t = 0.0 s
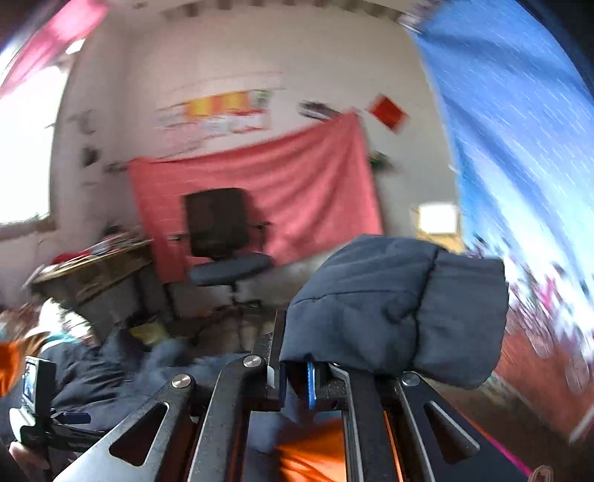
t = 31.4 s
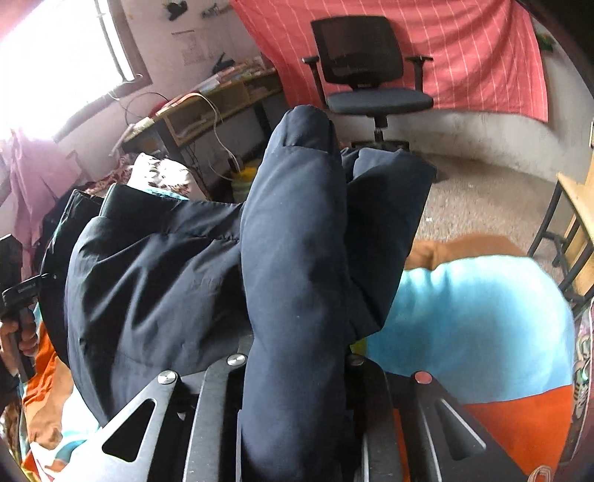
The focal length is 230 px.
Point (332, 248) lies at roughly 0.07 m from the camera.
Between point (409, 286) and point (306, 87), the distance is 1.50 m.
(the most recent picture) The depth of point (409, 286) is 0.23 m.
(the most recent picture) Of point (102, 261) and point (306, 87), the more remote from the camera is point (306, 87).
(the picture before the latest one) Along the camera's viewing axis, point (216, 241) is 1.51 m out.
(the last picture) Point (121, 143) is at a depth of 0.67 m.
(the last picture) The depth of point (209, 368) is 0.07 m.
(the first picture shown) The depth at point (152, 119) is 1.41 m.
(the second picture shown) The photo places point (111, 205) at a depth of 0.15 m.
